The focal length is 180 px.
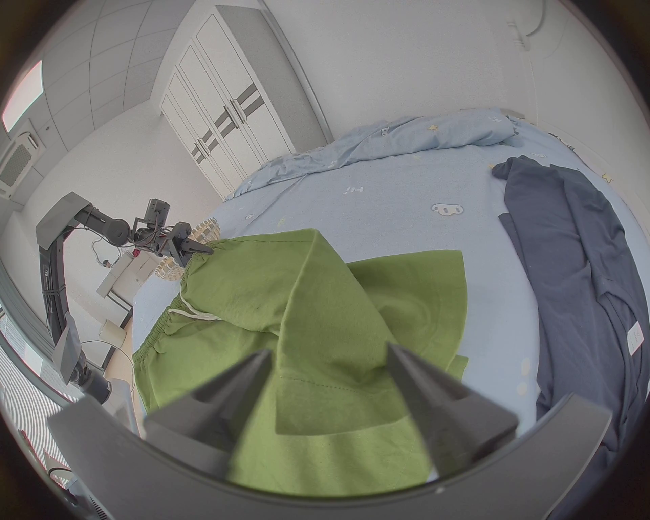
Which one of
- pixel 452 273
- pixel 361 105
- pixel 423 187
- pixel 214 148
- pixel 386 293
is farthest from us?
pixel 214 148

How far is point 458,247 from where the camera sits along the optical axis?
0.615 ft

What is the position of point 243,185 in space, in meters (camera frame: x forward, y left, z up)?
(1.030, 0.527, 0.486)

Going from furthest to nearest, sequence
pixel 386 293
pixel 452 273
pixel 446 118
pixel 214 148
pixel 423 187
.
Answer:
pixel 214 148, pixel 446 118, pixel 423 187, pixel 386 293, pixel 452 273

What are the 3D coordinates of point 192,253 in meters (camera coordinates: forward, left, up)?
(0.317, 0.277, 0.015)

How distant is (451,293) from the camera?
0.419 ft

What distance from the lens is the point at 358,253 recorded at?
0.25 metres

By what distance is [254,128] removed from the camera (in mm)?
1172

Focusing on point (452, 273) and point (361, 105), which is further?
point (361, 105)

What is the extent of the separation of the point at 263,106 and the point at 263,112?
1.95 inches

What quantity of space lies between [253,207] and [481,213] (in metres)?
0.72

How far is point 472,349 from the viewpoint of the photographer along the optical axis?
0.373 ft

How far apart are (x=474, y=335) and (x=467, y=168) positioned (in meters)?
0.37

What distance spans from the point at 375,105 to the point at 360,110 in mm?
142

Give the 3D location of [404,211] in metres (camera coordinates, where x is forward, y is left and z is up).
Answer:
(0.278, -0.137, 0.083)

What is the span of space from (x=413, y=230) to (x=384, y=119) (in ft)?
4.90

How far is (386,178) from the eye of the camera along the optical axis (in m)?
0.39

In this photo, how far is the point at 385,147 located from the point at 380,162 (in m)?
0.07

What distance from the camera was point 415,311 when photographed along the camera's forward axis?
14.3 centimetres

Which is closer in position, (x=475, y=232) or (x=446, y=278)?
(x=446, y=278)

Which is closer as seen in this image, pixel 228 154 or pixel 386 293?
pixel 386 293

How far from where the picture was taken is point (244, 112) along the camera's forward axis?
1076mm

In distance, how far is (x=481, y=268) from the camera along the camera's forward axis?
0.16 m
